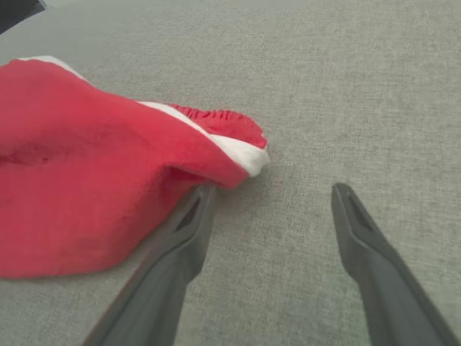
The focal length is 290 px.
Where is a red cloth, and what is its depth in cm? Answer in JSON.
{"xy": [50, 168], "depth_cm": 12.7}
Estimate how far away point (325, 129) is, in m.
0.155
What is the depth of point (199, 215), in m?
0.088
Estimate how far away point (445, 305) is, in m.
0.101
